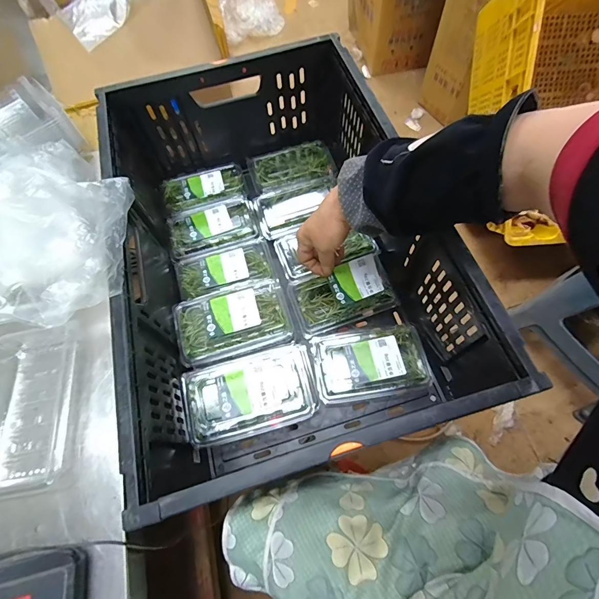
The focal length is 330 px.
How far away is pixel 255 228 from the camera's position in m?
0.62

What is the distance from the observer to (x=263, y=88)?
57.3cm

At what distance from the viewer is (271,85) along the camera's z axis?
57.6 centimetres

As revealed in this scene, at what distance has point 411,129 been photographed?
1.23 m

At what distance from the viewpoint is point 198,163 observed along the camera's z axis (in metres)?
0.67

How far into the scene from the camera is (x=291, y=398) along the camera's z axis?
0.44 m

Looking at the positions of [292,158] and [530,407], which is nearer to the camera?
[292,158]

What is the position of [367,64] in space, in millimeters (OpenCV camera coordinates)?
(281, -965, 1370)

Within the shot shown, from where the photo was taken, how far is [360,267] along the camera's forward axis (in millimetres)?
507

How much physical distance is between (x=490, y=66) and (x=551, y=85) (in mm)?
233

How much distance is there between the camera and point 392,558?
329 millimetres

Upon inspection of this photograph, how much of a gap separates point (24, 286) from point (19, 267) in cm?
2.1

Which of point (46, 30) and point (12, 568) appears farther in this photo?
point (46, 30)

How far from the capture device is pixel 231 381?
44.8 centimetres

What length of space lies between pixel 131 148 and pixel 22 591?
1.928 feet

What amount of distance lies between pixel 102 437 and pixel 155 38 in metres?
0.92

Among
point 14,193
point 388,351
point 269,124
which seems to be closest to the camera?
point 14,193

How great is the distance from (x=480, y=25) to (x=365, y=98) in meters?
0.69

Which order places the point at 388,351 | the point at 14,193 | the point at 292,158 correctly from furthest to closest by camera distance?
the point at 292,158 → the point at 388,351 → the point at 14,193

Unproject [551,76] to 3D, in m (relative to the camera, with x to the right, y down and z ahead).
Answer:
(0.693, -0.612, 0.916)

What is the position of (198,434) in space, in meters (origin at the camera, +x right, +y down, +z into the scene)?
(-0.131, 0.175, 0.433)

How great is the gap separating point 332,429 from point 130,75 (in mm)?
931

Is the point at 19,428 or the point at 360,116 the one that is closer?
the point at 19,428
